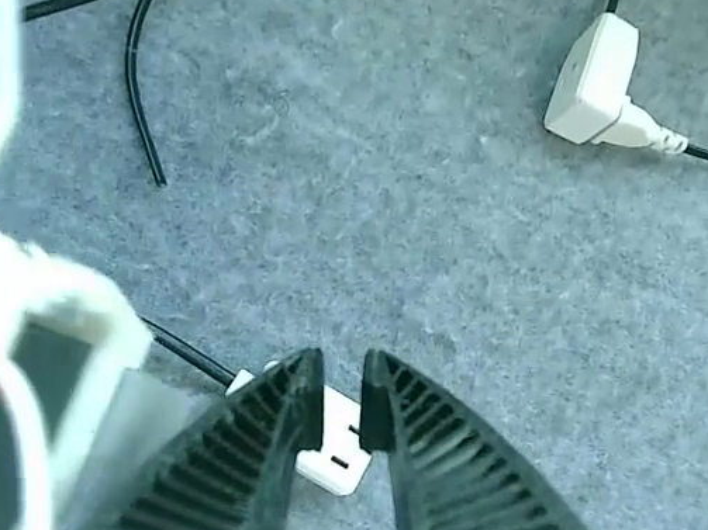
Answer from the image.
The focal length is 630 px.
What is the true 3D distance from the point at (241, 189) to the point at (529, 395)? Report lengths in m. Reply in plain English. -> The point at (529, 395) lies at a distance from the point at (241, 189) of about 0.140 m.
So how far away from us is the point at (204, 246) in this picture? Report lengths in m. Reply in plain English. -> The point at (204, 246) appears at a camera distance of 0.245 m.
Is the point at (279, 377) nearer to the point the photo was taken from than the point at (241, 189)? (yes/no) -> yes
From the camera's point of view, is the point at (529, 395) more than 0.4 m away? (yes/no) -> no
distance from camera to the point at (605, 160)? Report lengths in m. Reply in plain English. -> The range from the camera to the point at (605, 160) is 0.272 m.
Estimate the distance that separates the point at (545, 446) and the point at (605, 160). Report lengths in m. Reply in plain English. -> Going straight from the point at (545, 446) to the point at (605, 160) covers 0.124 m.
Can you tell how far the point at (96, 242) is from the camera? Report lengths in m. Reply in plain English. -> Along the camera's viewing axis, the point at (96, 242) is 0.240 m out.
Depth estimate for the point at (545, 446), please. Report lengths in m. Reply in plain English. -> The point at (545, 446) appears at a camera distance of 0.247 m.
